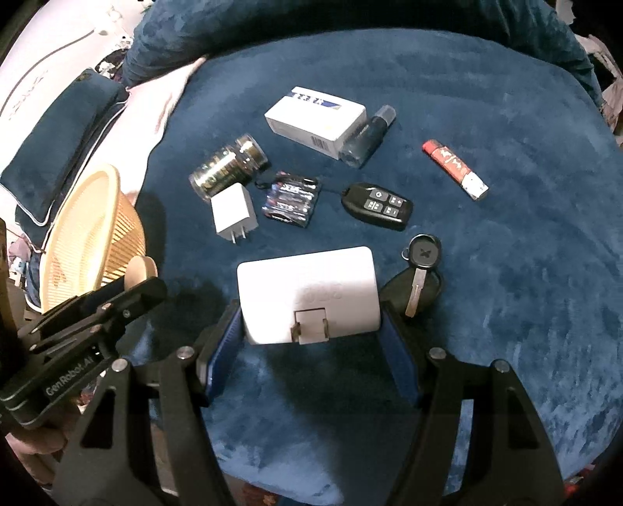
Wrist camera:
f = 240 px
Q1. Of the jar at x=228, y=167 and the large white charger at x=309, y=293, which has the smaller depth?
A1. Between the jar at x=228, y=167 and the large white charger at x=309, y=293, the one that comes first in depth is the large white charger.

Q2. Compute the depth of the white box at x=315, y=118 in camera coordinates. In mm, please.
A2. The scene depth at the white box at x=315, y=118 is 236 mm.

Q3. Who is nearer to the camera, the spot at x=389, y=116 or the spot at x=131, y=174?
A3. Comparing how far the spot at x=389, y=116 and the spot at x=131, y=174 are from the camera, the nearer is the spot at x=389, y=116.

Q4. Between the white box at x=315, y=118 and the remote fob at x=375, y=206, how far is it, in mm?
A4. The distance separating the remote fob at x=375, y=206 and the white box at x=315, y=118 is roughly 123 mm.

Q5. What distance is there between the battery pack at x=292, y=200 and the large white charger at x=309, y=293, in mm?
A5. distance from the battery pack at x=292, y=200 to the large white charger at x=309, y=293 is roughly 141 mm

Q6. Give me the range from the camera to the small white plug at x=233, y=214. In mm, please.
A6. From the viewpoint of this photo, the small white plug at x=233, y=214 is 232 mm away.

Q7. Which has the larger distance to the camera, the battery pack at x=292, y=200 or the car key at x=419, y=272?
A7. Measured from the camera, the farther of the battery pack at x=292, y=200 and the car key at x=419, y=272 is the battery pack.

